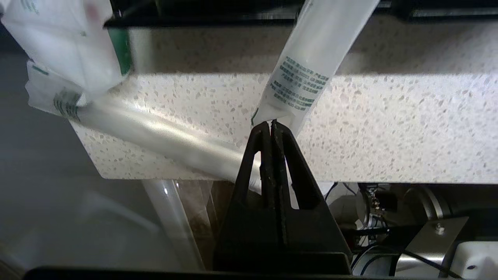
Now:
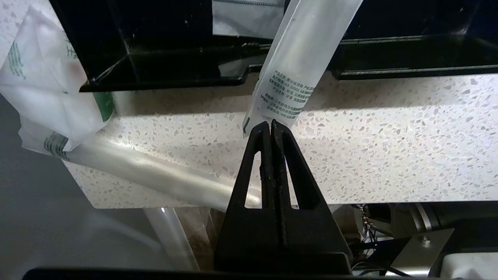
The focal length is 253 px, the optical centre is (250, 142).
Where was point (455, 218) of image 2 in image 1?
[467, 208]
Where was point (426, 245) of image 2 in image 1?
[440, 233]
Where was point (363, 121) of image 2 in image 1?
[404, 89]
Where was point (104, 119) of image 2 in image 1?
[122, 72]
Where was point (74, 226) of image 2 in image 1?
[72, 205]
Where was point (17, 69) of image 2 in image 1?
[29, 2]
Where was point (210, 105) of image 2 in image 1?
[239, 64]
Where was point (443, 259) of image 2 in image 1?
[457, 247]
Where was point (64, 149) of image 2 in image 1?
[78, 104]
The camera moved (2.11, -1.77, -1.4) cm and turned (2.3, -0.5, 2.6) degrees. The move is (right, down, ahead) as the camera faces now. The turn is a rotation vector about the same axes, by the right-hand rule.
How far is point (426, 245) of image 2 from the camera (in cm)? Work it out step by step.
Same point in image 1: (440, 233)
Lens distortion: small
Corrected for the turn = (440, 233) rotated by (-2.3, 0.5, -2.6) degrees = (451, 236)
Shift in x = 451 − 426 = 25 px
Pixels from centre = 451 − 250 = 201 px
Depth = (focal length × move right − pixels from centre × move ahead) ÷ shift = (253 × 2.11 − 201 × (-1.4)) ÷ 25 = (533.83 − (-281.4)) ÷ 25 = 815.23 ÷ 25 = 32.6 cm
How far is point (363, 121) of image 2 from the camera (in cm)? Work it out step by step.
Same point in image 1: (404, 89)
Lens distortion: small
Corrected for the turn = (404, 89) rotated by (-2.3, 0.5, -2.6) degrees = (403, 92)
Shift in x = 403 − 363 = 40 px
Pixels from centre = 403 − 250 = 153 px
Depth = (focal length × move right − pixels from centre × move ahead) ÷ shift = (253 × 2.11 − 153 × (-1.4)) ÷ 40 = (533.83 − (-214.2)) ÷ 40 = 748.03 ÷ 40 = 18.7 cm
